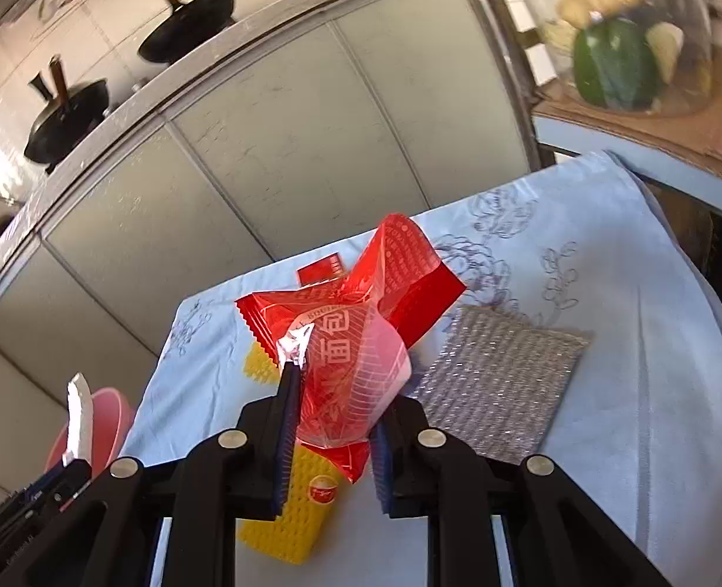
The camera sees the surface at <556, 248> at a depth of 23.2 cm.
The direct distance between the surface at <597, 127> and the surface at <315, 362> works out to 32.4 cm.
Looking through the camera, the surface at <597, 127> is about 25.4 cm away.
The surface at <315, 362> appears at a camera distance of 10.8 cm.
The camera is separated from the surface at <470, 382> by 19.7 cm.
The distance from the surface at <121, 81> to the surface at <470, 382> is 132.3 cm.
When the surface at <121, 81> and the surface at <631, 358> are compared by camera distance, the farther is the surface at <121, 81>.
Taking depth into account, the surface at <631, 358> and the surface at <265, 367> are 24.8 cm apart.
